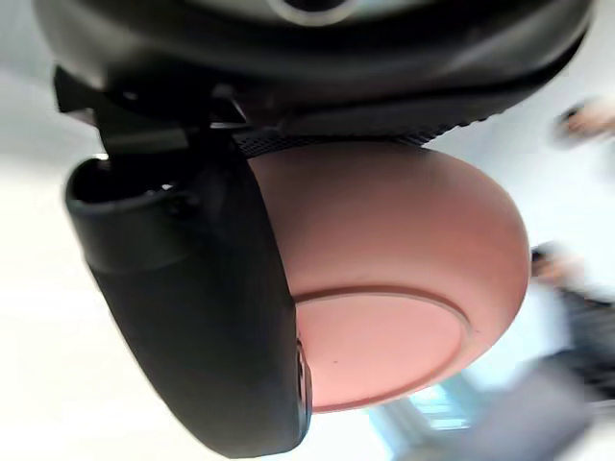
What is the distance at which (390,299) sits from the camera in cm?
8.8

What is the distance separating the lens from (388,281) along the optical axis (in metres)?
0.083

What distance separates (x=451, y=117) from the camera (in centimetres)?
6.2

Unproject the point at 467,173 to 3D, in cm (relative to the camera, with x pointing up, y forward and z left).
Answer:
(1.9, 9.1, -4.8)

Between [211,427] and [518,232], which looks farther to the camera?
[518,232]

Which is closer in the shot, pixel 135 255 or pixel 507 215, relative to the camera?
pixel 135 255

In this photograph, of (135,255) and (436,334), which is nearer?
(135,255)

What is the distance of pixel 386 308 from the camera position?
9.1cm

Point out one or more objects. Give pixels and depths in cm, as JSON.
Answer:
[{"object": "pink cup", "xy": [384, 289], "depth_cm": 8.4}]

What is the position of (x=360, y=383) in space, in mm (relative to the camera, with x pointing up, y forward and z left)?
(-67, 132, -22)

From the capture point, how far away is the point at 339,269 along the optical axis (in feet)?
0.263

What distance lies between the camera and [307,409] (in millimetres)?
98

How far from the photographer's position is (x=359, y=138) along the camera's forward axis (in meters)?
0.081

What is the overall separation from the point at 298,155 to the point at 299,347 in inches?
2.61

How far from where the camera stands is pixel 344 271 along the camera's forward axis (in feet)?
0.264

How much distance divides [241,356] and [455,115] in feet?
0.221

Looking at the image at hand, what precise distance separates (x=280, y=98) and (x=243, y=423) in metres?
0.075
